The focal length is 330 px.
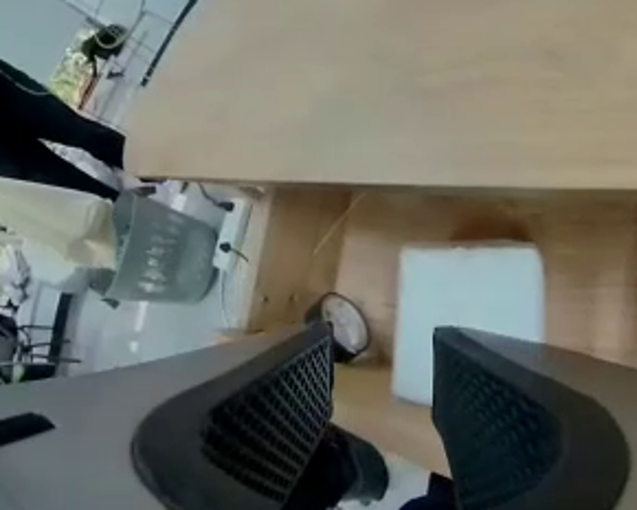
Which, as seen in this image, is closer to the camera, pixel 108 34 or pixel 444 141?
pixel 444 141

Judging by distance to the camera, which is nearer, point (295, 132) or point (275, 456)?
point (275, 456)

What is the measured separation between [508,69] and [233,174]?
0.216 m

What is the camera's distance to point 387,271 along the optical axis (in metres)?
0.281

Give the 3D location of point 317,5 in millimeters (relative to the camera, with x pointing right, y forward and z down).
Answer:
(-9, 248, -223)

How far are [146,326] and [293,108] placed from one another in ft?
4.830

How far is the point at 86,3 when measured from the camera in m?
1.991

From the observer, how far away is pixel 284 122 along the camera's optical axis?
0.236m

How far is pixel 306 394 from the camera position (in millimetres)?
98

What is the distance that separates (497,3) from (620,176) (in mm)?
119

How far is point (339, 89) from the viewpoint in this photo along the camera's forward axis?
20.2 cm

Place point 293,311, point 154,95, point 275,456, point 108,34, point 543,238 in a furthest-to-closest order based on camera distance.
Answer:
1. point 108,34
2. point 154,95
3. point 293,311
4. point 543,238
5. point 275,456

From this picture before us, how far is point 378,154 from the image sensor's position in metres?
0.170

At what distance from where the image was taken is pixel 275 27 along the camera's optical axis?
0.950ft

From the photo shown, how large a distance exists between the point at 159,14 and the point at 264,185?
3141 millimetres

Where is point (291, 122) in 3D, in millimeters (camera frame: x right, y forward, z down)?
(-22, 231, -95)

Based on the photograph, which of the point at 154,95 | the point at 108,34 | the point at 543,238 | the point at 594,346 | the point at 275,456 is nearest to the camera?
the point at 275,456

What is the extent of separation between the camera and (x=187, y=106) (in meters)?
0.393

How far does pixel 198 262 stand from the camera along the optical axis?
107.1cm

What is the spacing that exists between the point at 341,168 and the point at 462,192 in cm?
7.4

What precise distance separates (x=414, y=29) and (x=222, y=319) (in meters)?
1.001

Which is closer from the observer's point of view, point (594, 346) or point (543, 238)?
point (594, 346)

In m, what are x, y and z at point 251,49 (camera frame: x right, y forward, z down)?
(-0.080, 0.313, -0.214)
